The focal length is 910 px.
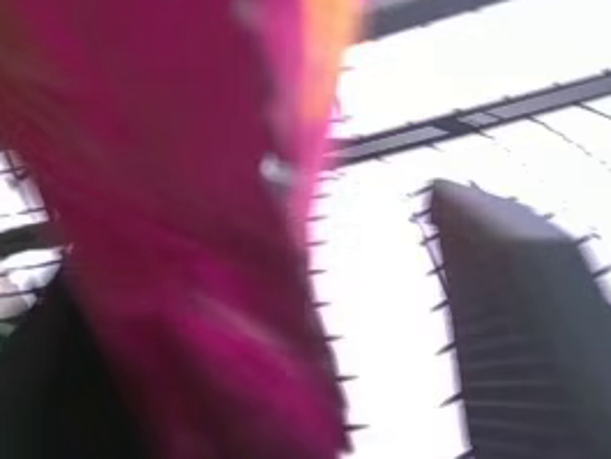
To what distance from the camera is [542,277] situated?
74 millimetres

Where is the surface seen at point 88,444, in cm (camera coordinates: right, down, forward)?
(-1.5, 1.5, 6.5)

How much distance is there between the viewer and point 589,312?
0.072 meters

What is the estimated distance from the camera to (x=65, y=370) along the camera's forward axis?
65 mm

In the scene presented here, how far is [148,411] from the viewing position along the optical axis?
6.8 centimetres

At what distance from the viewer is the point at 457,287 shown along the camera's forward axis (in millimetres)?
85

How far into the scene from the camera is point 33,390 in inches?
2.49

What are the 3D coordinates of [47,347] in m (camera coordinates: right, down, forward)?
(-0.019, 0.009, 0.066)

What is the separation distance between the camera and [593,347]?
0.069 m

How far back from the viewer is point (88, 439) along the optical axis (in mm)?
65

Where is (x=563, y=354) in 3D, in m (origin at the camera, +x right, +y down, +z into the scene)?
(0.018, 0.009, 0.069)

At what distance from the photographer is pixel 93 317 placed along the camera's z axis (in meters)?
0.066
